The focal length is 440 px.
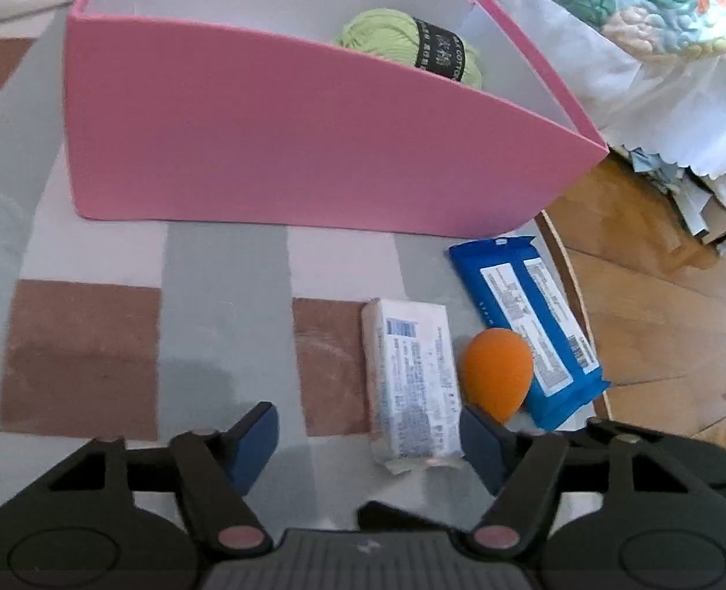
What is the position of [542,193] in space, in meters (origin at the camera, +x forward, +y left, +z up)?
(0.255, -0.113, 0.065)

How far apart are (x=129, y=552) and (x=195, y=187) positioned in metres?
0.163

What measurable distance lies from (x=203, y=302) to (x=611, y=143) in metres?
0.613

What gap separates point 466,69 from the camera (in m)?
0.291

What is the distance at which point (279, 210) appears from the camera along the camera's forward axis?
0.215 meters

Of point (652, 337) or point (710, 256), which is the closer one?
point (652, 337)

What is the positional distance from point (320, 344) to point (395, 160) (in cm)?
9.4

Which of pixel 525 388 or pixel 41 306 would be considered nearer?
pixel 41 306

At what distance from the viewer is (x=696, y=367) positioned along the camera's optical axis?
425 mm

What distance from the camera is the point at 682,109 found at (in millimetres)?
466

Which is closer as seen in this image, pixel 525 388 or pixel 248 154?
pixel 248 154

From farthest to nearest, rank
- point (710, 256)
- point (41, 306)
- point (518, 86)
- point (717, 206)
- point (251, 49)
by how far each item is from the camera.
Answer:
point (710, 256), point (717, 206), point (518, 86), point (41, 306), point (251, 49)

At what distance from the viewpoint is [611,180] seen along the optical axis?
0.537 meters

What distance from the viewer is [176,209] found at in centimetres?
19.2

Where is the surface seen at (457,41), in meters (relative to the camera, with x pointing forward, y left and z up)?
(0.284, -0.071, 0.193)

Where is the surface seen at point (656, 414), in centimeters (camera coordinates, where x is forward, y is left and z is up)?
(32.9, -27.5, -11.0)

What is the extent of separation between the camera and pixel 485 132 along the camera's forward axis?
0.193 m

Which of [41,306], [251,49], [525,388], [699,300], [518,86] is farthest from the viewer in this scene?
[699,300]

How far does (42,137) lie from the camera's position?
0.183 metres

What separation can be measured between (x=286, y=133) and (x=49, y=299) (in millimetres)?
125

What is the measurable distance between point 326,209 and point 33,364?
0.528 ft

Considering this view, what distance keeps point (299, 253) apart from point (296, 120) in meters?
0.079

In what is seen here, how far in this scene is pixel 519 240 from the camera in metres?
0.299
